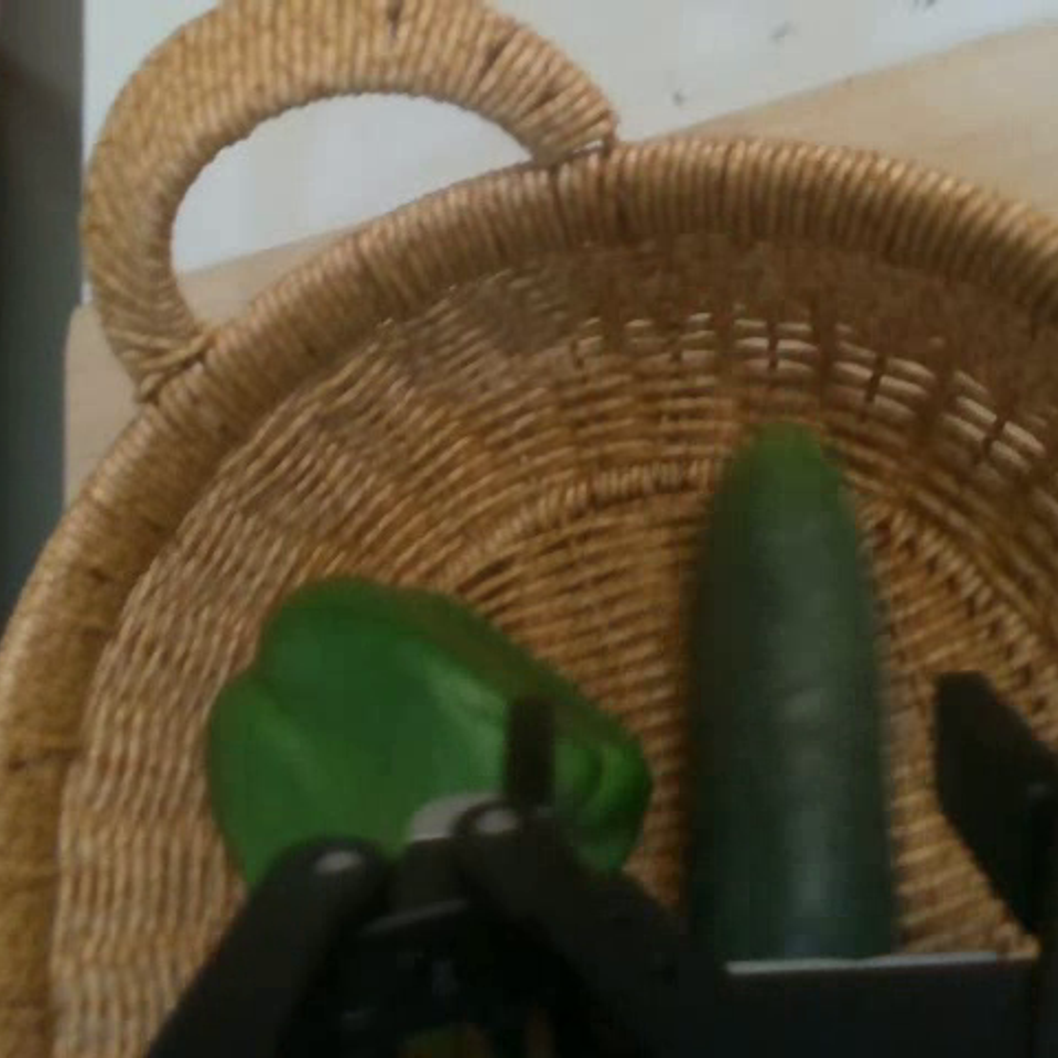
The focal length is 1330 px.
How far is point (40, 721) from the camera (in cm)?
25.8
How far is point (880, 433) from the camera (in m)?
0.275
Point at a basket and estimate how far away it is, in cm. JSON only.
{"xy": [490, 402], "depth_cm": 29.6}
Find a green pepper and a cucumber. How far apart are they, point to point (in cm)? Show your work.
Green pepper: at (366, 710), depth ≈ 23.7 cm
Cucumber: at (790, 871), depth ≈ 23.3 cm
Difference across the image ≈ 7.9 cm
Depth difference = 23.7 - 23.3 = 0.4 cm
Total distance = √(difference across the image² + depth difference²) = √(7.9² + 0.4²) = 7.9 cm
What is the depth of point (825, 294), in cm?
25.5
